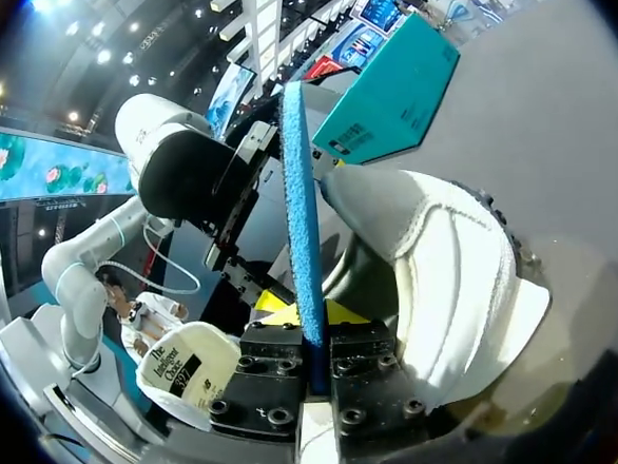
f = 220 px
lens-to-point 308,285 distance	7.9 cm
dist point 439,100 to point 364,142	17.8 cm
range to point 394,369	6.2 cm
